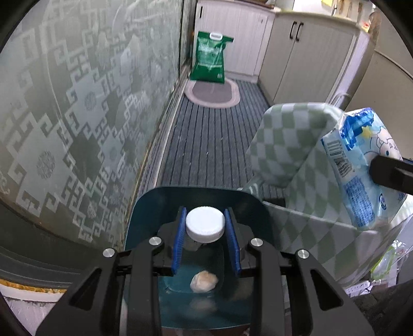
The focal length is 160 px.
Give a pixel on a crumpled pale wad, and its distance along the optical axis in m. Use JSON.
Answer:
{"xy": [204, 281], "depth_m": 0.374}

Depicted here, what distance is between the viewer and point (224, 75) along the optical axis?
119.0cm

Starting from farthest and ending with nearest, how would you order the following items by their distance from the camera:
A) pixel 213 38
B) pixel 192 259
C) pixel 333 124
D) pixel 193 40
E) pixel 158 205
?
pixel 193 40 > pixel 213 38 > pixel 192 259 > pixel 158 205 > pixel 333 124

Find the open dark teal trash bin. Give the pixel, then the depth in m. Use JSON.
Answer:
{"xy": [195, 201], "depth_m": 0.289}

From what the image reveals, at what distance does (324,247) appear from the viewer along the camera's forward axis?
0.413ft

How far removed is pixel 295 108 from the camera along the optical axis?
0.209 metres

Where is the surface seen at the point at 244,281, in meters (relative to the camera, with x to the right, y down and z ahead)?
(0.090, 0.250, 0.289)

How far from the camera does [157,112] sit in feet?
1.728

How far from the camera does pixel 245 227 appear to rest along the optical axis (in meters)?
0.096

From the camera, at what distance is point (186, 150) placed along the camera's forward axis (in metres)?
0.680

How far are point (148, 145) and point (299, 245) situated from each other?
0.481m

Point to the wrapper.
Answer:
[361,168]

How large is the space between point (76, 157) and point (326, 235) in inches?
12.44

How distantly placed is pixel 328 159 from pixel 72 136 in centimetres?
32.3

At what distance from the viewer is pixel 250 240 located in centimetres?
8.0

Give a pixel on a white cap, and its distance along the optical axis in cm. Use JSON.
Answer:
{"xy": [204, 224], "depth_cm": 10.8}

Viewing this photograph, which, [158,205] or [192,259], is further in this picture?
[192,259]

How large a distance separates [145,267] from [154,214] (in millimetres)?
253

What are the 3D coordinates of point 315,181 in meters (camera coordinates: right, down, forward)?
(0.160, 0.014, 0.188)

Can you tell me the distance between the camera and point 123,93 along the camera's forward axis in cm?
25.3

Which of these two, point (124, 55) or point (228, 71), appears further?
point (228, 71)
